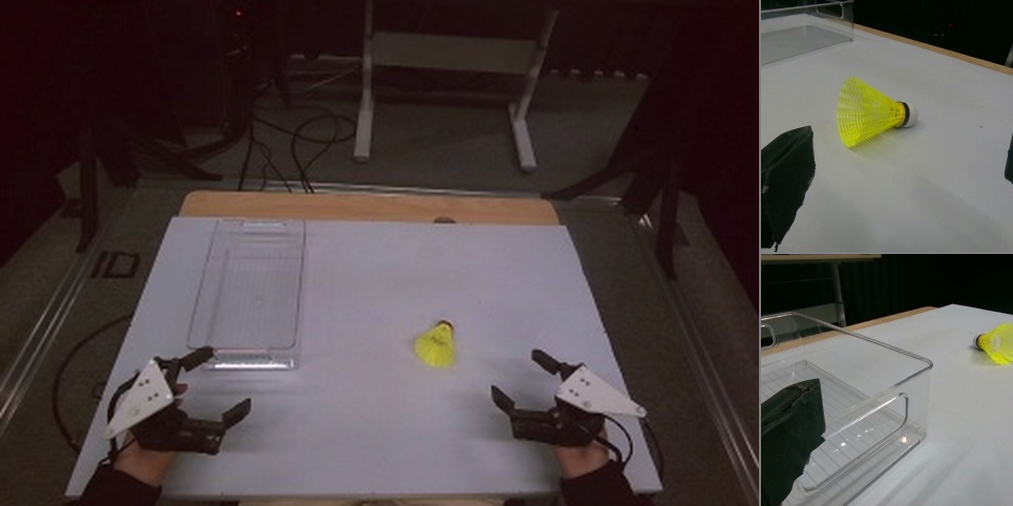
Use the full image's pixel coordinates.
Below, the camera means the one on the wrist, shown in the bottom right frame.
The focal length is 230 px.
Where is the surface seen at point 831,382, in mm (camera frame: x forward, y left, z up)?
(317, 73, -4)

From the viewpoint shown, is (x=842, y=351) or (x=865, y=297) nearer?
(x=842, y=351)

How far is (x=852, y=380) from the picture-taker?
11.53 inches

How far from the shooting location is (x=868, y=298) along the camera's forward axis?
8.085 feet

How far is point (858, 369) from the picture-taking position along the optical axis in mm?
273

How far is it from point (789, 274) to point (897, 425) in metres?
1.854

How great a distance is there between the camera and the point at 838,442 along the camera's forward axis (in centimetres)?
14.4

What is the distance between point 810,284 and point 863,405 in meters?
1.933

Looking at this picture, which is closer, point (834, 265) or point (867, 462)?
point (867, 462)

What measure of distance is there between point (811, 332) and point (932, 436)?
0.694ft

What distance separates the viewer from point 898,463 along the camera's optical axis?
0.639ft

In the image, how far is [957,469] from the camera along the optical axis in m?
0.184

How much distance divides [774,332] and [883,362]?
0.197 m

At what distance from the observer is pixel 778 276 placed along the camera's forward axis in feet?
5.477

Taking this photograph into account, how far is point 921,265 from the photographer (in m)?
1.608

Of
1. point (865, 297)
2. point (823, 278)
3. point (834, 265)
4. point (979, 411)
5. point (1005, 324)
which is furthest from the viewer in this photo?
point (865, 297)

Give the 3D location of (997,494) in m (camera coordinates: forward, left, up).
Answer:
(0.162, -0.084, -0.086)
